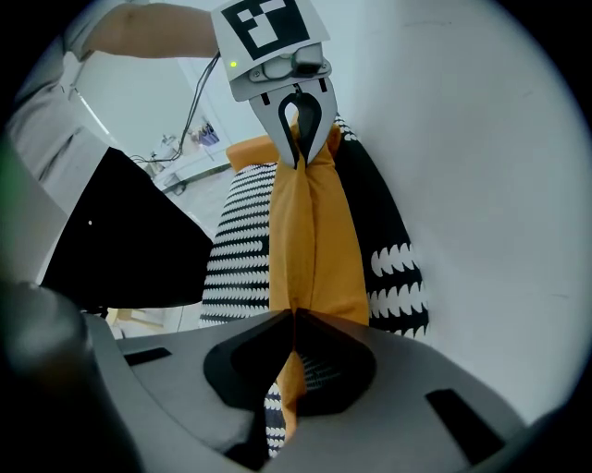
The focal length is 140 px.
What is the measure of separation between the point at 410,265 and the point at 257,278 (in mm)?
481

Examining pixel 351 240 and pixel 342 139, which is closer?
pixel 351 240

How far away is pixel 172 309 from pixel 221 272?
0.894 meters

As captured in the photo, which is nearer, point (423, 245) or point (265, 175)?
point (423, 245)

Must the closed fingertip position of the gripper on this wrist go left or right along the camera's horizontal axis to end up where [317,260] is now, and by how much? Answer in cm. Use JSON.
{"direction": "right", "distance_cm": 2.8}

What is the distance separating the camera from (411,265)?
0.186 meters

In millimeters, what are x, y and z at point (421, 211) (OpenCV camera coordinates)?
(196, -41, 172)

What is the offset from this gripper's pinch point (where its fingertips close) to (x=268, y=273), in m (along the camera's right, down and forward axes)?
(-0.095, 0.087, 0.413)

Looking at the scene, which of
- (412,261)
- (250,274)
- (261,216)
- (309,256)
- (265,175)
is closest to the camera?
(309,256)

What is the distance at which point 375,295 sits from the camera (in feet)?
0.707

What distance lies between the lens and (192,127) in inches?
45.39

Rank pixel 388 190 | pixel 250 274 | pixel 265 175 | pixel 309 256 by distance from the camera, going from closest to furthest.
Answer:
pixel 309 256 < pixel 388 190 < pixel 250 274 < pixel 265 175

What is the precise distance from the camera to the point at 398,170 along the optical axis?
0.215 metres

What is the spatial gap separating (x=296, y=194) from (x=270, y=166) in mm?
810

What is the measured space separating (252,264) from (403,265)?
50.0 centimetres

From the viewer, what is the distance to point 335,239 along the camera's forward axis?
141 millimetres

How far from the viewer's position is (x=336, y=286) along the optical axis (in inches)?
4.84

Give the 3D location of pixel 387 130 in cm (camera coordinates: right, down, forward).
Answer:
(18.5, -21.5, 21.0)

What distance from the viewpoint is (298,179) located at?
0.155 meters

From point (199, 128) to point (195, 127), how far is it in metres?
0.056

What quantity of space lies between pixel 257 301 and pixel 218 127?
5.478 feet

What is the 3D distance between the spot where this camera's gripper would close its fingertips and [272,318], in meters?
0.021

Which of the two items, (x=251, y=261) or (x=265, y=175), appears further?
(x=265, y=175)

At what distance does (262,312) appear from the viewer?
45.4cm

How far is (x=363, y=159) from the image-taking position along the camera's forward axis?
1.065 feet

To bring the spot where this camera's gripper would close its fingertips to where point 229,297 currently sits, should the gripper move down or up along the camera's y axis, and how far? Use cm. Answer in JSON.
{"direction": "down", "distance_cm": 18.4}

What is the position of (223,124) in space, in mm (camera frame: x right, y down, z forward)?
(-740, -1167, 1109)
